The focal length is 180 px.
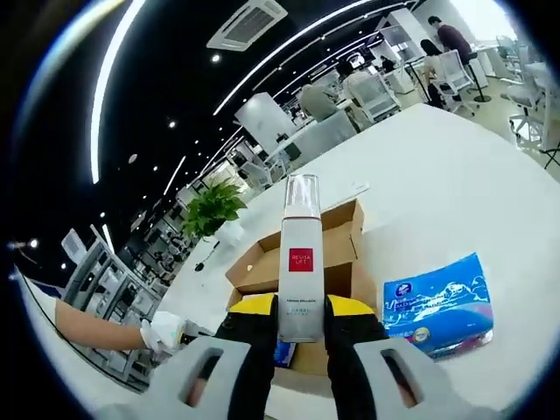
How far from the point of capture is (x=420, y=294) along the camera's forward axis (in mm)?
158

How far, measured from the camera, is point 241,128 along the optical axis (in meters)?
5.643

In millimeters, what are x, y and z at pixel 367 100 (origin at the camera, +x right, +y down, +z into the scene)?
(950, -1480, 1926)

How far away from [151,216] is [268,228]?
21.154ft

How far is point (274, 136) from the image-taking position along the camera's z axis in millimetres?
5388

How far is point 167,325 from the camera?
213 millimetres

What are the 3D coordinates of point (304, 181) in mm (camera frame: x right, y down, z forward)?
(8, -24, 136)

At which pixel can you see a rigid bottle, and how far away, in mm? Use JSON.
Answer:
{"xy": [301, 262], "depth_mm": 110}

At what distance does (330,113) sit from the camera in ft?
7.703

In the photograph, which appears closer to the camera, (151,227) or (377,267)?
(377,267)

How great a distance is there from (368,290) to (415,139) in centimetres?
56.2

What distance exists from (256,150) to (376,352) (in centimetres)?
635.7

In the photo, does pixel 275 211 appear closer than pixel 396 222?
No

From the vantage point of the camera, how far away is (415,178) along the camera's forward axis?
0.394 metres

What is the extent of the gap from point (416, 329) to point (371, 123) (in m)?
2.473

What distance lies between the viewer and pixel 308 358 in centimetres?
24.3

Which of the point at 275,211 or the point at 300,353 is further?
the point at 275,211

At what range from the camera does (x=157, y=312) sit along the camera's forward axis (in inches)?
9.19
